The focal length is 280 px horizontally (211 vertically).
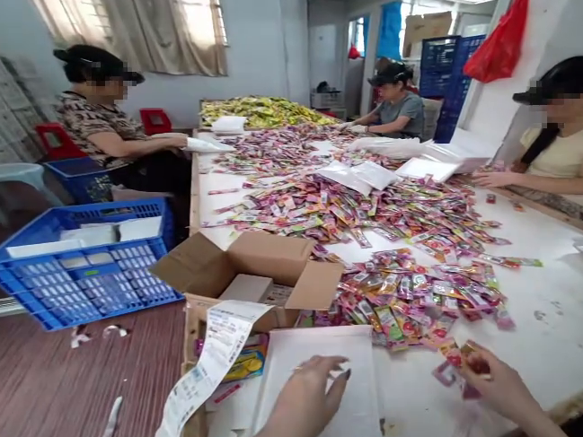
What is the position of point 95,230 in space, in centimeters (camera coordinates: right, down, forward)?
(-99.0, 9.3, 173.1)

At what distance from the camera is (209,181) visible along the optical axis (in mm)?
1380

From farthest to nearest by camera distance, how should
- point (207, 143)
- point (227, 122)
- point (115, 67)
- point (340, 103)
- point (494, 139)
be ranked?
point (340, 103), point (227, 122), point (207, 143), point (115, 67), point (494, 139)

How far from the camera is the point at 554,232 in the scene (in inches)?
30.46

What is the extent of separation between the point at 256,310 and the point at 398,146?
139.2 centimetres

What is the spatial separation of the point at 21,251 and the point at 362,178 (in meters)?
1.243

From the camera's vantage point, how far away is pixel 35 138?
4.174 m

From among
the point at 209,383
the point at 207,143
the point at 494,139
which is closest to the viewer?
the point at 209,383

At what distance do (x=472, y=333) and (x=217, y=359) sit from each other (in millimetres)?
469

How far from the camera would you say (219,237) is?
0.906 meters

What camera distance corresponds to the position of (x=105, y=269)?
1.274 meters

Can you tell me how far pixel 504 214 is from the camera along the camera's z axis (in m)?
0.933

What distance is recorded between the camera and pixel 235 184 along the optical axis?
1309mm

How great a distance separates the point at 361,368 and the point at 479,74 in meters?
1.517

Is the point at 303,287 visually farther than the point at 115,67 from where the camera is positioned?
No

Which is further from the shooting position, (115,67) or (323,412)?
(115,67)

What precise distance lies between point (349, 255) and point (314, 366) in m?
0.440

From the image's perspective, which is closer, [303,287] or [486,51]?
[303,287]

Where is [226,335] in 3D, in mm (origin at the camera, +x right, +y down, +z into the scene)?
(-95, 235, 447)

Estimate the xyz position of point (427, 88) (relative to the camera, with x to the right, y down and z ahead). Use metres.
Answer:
(2.024, -2.586, 3.976)

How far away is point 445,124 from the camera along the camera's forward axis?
3.714m

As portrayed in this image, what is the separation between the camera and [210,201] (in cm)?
118.8

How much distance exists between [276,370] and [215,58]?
526.6 cm
